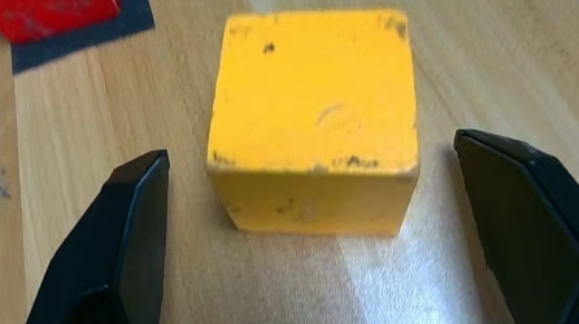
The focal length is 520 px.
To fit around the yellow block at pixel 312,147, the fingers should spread 3.9 cm.
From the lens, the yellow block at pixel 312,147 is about 9.8 cm away.
